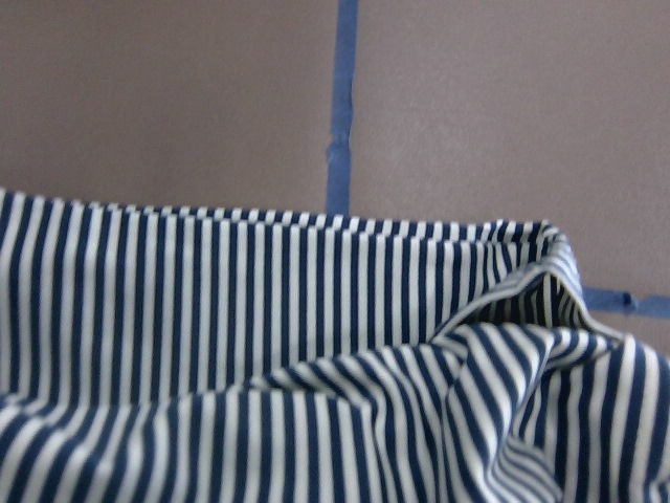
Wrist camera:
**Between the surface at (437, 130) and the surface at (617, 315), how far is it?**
It comes to 11.2 centimetres.

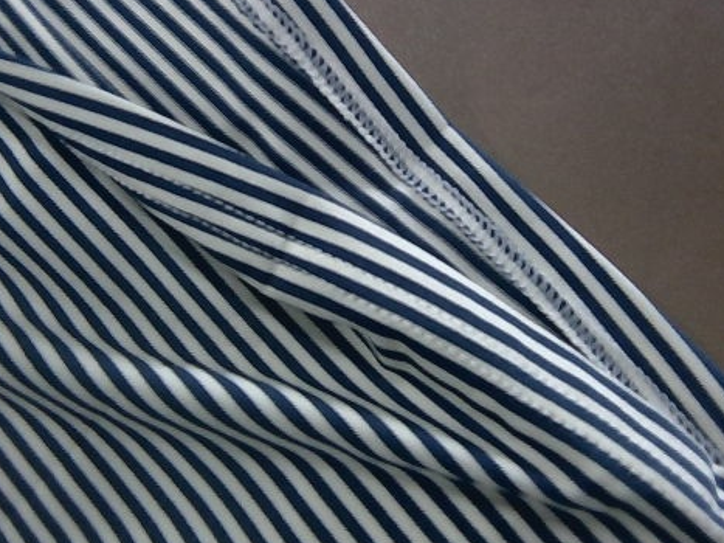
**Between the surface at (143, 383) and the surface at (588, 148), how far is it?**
It comes to 12.6 centimetres.

